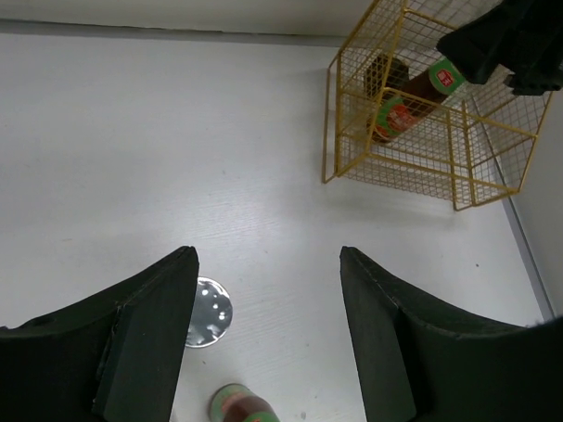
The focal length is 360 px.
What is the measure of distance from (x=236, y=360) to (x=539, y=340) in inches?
17.25

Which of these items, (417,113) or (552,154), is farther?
(552,154)

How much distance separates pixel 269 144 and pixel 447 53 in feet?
0.849

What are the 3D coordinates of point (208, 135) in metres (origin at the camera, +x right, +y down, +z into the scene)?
(-0.102, -0.104, 0.506)

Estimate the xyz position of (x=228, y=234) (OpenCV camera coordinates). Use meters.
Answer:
(-0.069, 0.030, 0.477)

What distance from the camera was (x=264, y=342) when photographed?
454mm

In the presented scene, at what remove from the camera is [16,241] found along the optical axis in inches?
15.57

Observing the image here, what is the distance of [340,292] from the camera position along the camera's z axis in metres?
0.507

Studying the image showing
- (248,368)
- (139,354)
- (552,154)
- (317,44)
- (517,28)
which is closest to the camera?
(139,354)

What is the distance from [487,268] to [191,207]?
0.496 metres

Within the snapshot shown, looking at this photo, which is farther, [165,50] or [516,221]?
[516,221]

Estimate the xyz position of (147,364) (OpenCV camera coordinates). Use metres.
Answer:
(-0.036, 0.041, 0.095)

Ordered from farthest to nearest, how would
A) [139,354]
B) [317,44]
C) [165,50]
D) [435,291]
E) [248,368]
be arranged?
[317,44] → [435,291] → [165,50] → [248,368] → [139,354]

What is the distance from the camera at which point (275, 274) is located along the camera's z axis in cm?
48.3

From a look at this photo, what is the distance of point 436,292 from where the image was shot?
55.9cm

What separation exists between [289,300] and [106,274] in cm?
22.7

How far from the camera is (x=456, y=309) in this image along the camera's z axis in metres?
0.083

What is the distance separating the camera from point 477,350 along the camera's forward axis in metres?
0.047

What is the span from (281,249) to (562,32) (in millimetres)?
363

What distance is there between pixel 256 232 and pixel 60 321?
1.367ft

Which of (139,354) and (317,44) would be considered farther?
(317,44)

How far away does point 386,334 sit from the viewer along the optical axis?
86 mm

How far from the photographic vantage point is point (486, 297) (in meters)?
0.591
